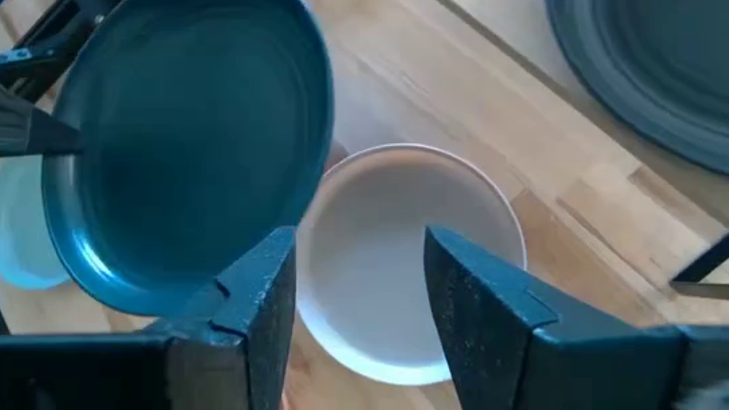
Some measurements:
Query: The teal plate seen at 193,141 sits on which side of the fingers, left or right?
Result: left
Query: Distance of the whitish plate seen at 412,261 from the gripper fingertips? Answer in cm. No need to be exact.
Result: around 26 cm
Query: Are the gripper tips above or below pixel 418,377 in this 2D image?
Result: above
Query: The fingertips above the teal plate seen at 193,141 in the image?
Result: no
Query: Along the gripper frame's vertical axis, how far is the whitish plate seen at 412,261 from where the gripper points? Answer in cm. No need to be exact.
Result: down by 14 cm
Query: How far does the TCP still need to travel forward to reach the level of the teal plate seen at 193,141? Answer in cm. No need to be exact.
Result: around 16 cm
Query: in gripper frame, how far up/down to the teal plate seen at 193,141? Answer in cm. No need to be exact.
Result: down by 2 cm
